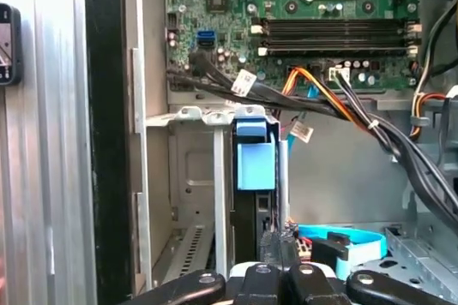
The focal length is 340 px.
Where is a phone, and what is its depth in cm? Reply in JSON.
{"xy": [3, 66], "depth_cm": 32.4}
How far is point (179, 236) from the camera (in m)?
0.331
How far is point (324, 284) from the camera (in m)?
0.103
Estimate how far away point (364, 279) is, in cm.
10.9
